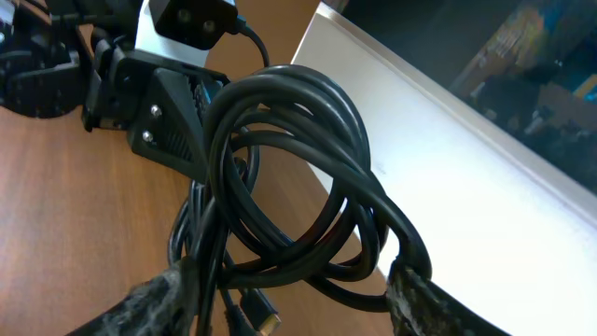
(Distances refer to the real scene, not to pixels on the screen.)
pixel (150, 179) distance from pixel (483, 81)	75.1 cm
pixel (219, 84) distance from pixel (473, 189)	52.3 cm
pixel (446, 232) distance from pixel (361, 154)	59.0 cm
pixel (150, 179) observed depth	60.8 cm
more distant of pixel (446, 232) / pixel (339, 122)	pixel (446, 232)
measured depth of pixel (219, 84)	23.1 cm
